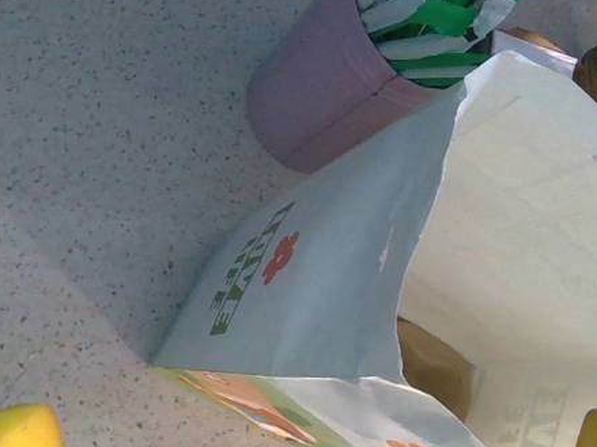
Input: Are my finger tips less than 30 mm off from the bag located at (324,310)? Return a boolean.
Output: False
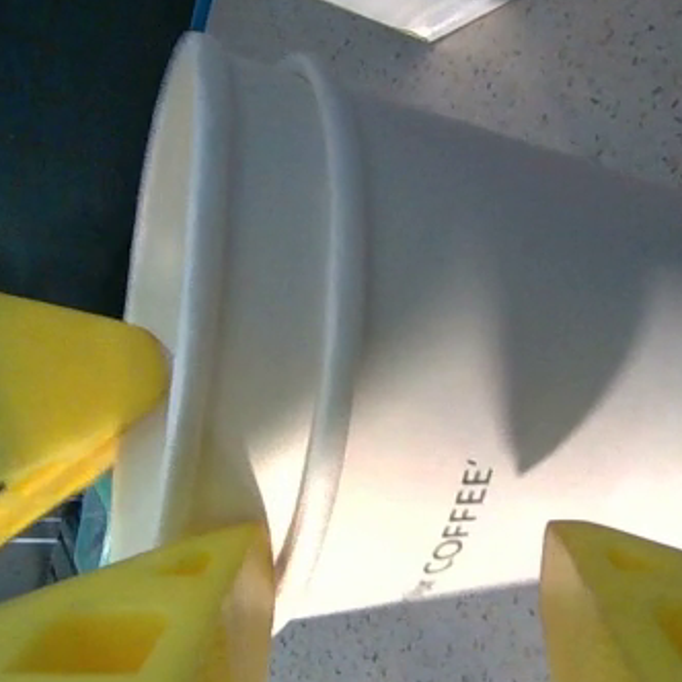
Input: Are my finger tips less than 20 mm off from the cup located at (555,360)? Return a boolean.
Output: False
